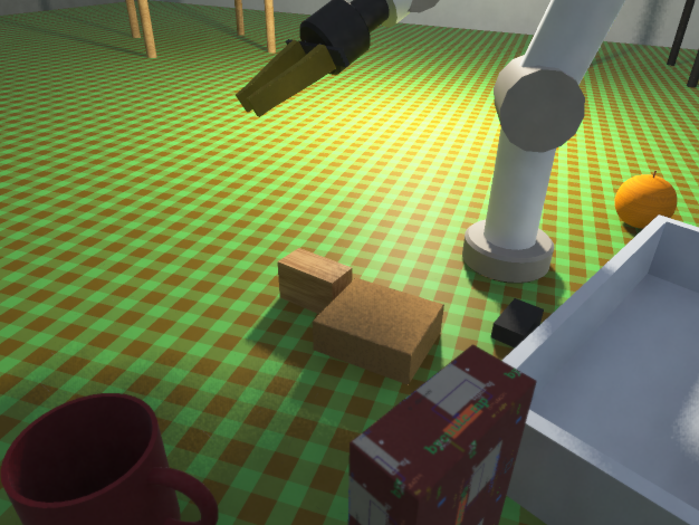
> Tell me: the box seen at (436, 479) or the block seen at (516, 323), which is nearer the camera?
the box
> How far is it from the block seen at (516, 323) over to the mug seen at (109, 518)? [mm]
376mm
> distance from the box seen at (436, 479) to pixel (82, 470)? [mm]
271mm
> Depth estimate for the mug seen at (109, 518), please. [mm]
292mm
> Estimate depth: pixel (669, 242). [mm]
591mm
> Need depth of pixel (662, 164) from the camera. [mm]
957mm
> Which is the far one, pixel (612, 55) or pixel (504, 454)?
pixel (612, 55)
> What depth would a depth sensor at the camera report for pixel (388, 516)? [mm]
211mm
